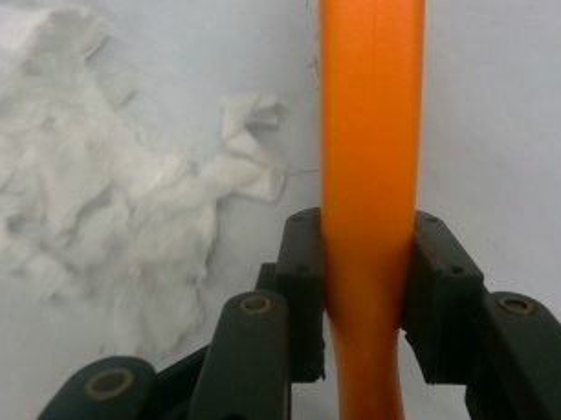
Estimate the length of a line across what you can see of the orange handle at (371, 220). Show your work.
True size: about 2.0 cm
Edges: (323, 220), (413, 220)
Size in pixels = 413 - 323 = 90 px
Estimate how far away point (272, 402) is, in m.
0.050
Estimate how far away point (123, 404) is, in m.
0.053
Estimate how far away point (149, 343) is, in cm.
17.2
